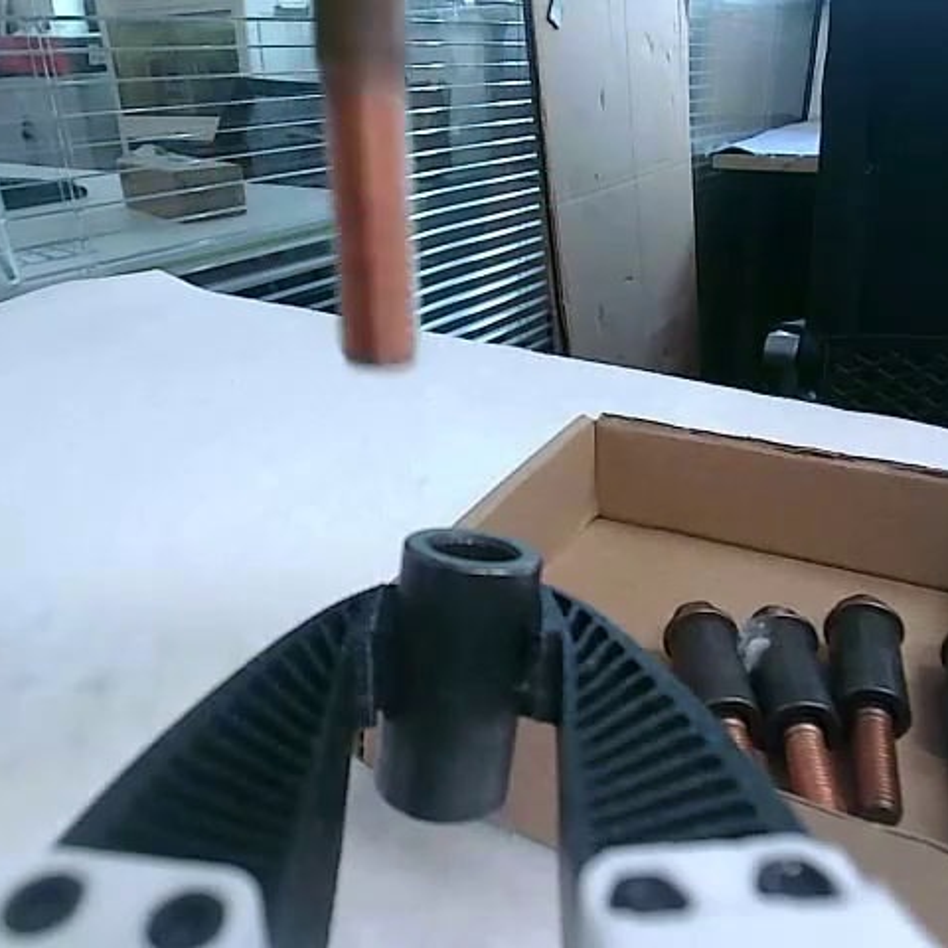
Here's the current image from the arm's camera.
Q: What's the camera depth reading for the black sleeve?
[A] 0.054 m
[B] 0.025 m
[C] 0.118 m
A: [C]
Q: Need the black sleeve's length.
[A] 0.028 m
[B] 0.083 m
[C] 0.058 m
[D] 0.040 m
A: [D]
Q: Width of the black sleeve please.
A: 0.021 m
